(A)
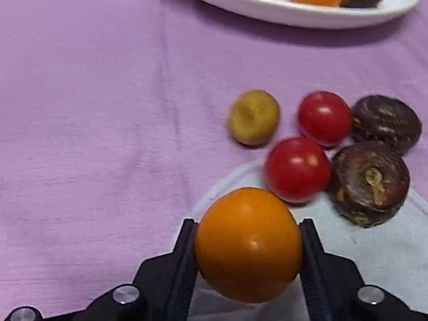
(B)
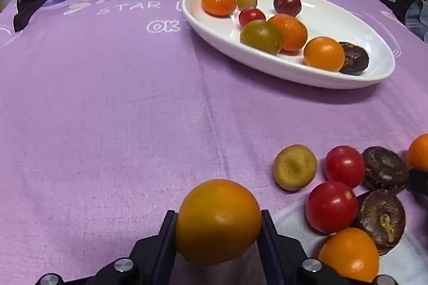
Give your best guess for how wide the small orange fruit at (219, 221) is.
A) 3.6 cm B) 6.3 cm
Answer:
A
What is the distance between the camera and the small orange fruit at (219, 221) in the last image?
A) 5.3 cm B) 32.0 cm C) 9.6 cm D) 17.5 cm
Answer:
C
